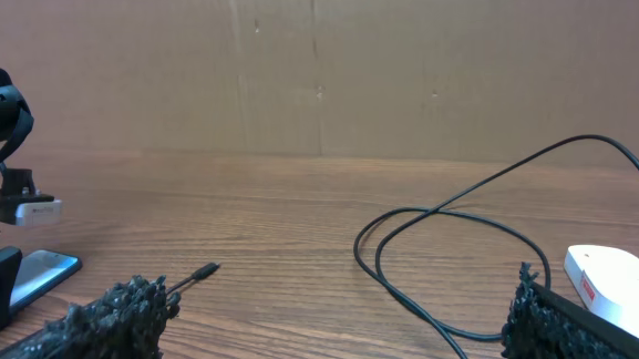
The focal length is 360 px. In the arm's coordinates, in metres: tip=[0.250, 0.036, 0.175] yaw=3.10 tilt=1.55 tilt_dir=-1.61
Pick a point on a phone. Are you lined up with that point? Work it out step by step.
Phone: at (49, 267)
Where the gripper would land if lowered vertically: below the image
Offset right in the image ≈ -0.330 m
Offset up in the image ≈ 0.230 m
Image right, in the arm's axes = (cos(yaw), sin(yaw)) = (cos(3.10), sin(3.10)) = (-0.999, 0.042)
Image up, in the arm's axes = (-sin(yaw), cos(yaw)) = (-0.042, -0.999)
Move = offset right · image right + offset up · image up = -0.330 · (-0.999, 0.042) + 0.230 · (-0.042, -0.999) = (0.320, -0.244) m
Target = tip + move = (0.250, 0.036) + (0.320, -0.244) = (0.570, -0.208) m
Length of the move = √(0.320² + (-0.244)²) = 0.402 m
Lined up (within 0.02 m)? 0.402 ≥ 0.02, so no
